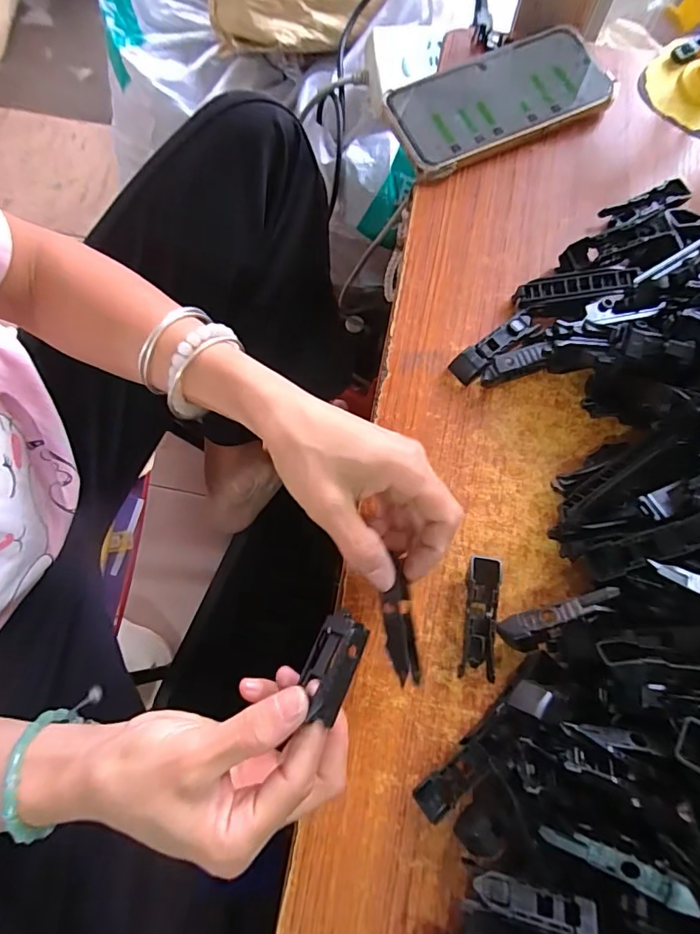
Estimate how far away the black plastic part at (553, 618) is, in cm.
26.5
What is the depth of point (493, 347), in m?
0.32
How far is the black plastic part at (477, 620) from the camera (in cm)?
28.5
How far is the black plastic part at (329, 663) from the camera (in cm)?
22.5
